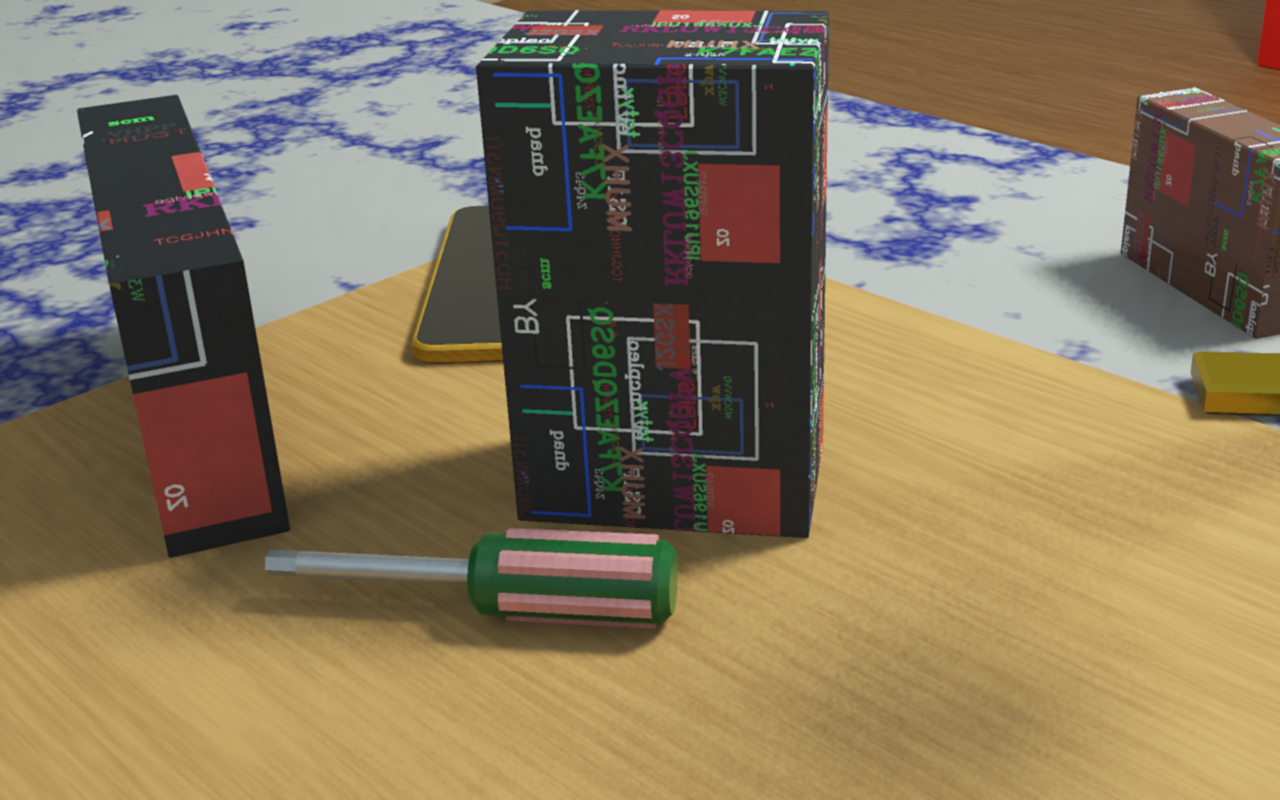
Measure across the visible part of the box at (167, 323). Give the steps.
Actual size: about 3.9 cm
Endpoints: (120, 334), (251, 305)
Size in pixels = sqrt((251 - 120)^2 + (334 - 305)^2) = 134 px
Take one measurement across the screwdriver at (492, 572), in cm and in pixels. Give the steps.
Actual size: about 12.5 cm
Endpoints: (265, 561), (677, 582)
Size in pixels = sqrt((677 - 265)^2 + (582 - 561)^2) = 413 px
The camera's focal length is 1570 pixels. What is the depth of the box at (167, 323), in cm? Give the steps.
Depth = focal length * actual size / size in pixels = 1570 * 3.9 / 134 = 45.7 cm
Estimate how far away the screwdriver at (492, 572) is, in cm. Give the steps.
Depth = focal length * actual size / size in pixels = 1570 * 12.5 / 413 = 47.5 cm
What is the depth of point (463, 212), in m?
0.741
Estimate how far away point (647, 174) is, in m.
0.449
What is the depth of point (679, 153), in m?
0.444
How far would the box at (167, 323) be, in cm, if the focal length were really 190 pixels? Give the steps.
Depth = focal length * actual size / size in pixels = 190 * 3.9 / 134 = 5.5 cm
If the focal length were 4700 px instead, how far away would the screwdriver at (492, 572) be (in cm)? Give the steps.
Depth = focal length * actual size / size in pixels = 4700 * 12.5 / 413 = 142.3 cm
